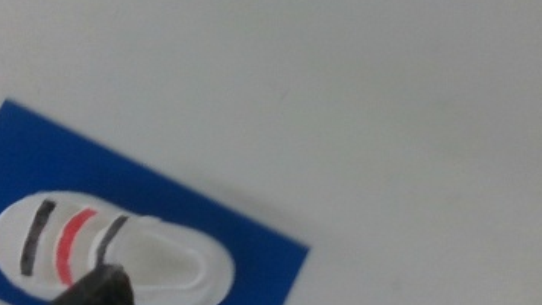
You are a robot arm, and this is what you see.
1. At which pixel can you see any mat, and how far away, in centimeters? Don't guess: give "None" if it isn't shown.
(x=262, y=276), 41.9 cm
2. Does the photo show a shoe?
yes
